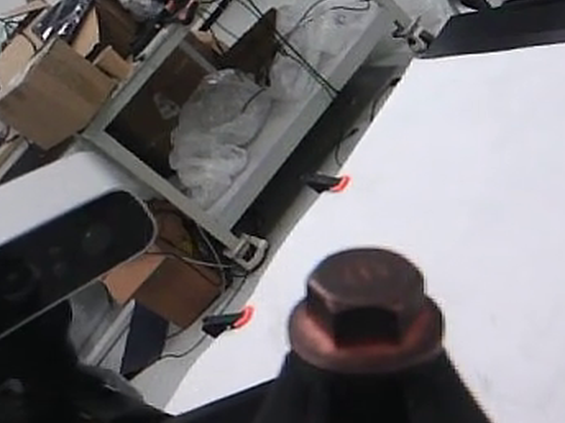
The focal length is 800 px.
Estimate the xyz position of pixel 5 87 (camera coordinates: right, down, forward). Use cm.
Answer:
(-78.2, -35.5, 237.4)

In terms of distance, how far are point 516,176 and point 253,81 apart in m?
2.410

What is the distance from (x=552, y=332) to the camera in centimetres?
46.1

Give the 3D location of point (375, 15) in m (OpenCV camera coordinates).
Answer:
(0.333, -0.708, 2.863)

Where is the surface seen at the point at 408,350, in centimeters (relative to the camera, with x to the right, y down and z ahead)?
(1.5, 1.7, 9.9)

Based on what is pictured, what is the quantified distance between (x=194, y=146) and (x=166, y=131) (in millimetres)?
146

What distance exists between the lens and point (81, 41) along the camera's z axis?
247.1 centimetres

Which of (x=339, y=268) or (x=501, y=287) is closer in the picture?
(x=339, y=268)

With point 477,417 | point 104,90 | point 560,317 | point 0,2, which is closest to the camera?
point 477,417

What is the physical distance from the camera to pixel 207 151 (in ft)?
9.317

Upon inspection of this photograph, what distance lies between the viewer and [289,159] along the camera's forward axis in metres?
2.940

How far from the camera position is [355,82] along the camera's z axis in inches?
116.29

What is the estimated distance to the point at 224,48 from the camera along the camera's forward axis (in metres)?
3.071

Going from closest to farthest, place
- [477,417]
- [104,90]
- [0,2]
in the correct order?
[477,417]
[104,90]
[0,2]

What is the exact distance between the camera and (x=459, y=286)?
55.1 centimetres

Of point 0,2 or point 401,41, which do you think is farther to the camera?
point 0,2

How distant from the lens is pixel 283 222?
266.4cm

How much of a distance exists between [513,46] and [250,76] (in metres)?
2.304

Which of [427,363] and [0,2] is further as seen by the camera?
[0,2]

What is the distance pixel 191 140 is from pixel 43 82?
2.215ft

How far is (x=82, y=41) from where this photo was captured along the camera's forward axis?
2.467 meters

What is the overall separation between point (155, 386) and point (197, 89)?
3.497ft

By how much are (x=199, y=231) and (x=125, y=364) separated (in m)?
0.485
